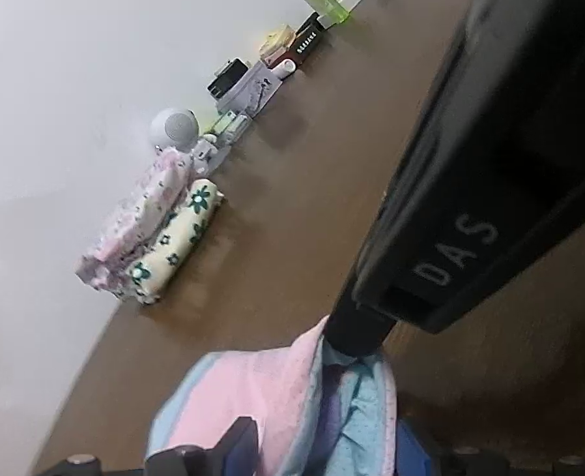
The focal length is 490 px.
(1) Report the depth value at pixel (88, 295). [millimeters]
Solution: roughly 709 millimeters
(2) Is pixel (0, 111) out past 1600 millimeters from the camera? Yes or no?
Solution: no
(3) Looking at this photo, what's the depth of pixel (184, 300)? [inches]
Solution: roughly 18.0 inches
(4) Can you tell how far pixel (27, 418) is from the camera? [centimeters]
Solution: roughly 61.9 centimeters
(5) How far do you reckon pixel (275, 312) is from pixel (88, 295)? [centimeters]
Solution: roughly 51.6 centimeters
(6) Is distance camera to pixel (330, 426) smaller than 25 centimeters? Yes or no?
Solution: yes
